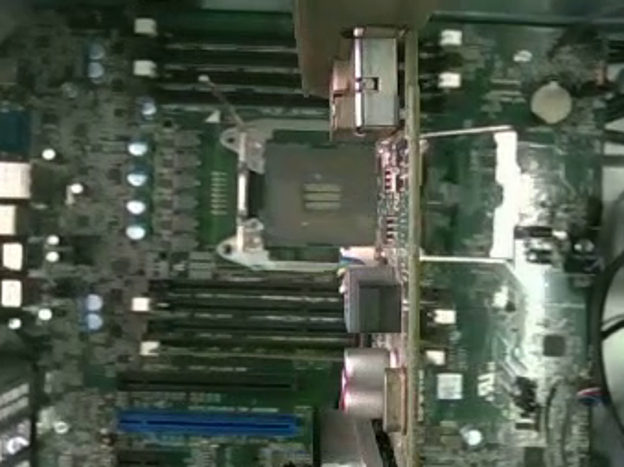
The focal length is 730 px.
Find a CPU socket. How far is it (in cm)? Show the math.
Pixel: (297, 193)
Edges: (295, 271), (300, 122)
Apparent size = sqrt((300 - 295)^2 + (271 - 122)^2) = 149 px
Actual size ≈ 7.5 cm
Distance from the camera = focal length * actual size / apparent size = 730 * 7.5 / 149 = 36.7 cm
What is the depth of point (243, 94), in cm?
36.2
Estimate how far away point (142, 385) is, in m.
0.367
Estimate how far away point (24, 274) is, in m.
0.359
